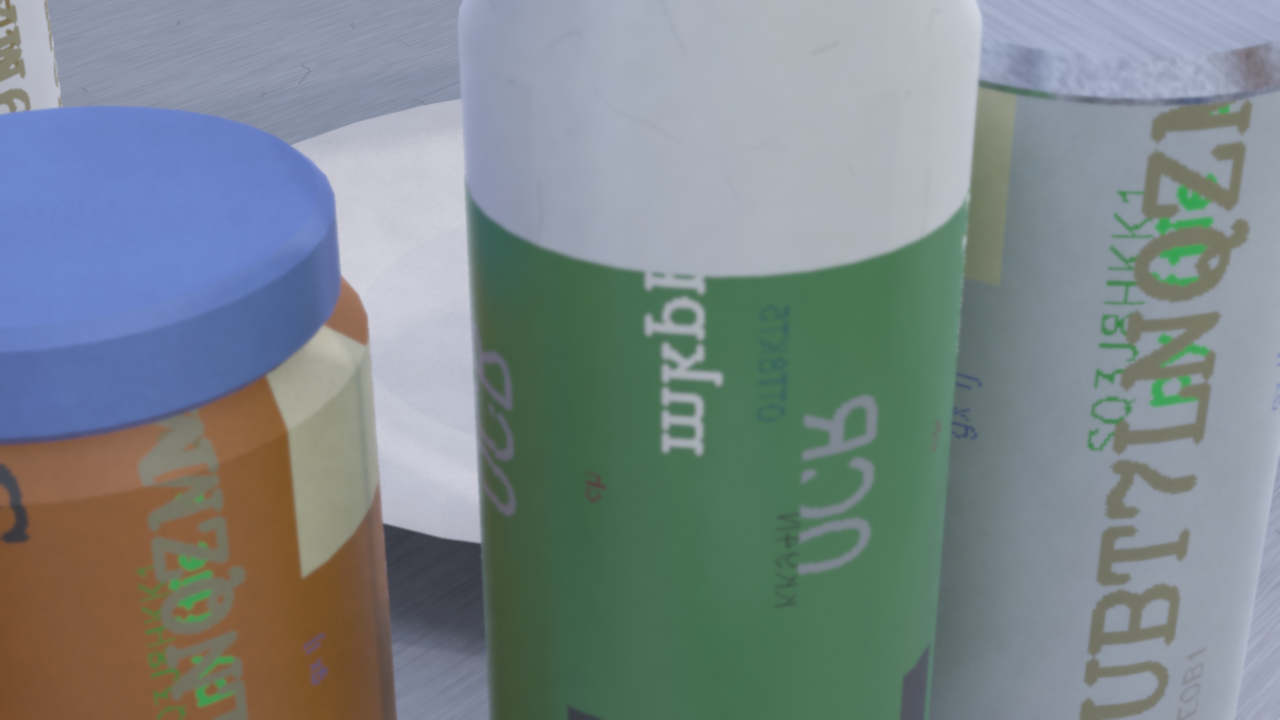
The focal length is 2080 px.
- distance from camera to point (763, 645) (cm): 24
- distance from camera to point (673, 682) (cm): 25
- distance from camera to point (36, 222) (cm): 26
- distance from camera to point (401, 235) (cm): 49
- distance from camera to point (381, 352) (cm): 44
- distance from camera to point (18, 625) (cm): 24
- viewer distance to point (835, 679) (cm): 25
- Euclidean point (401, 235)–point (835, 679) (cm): 26
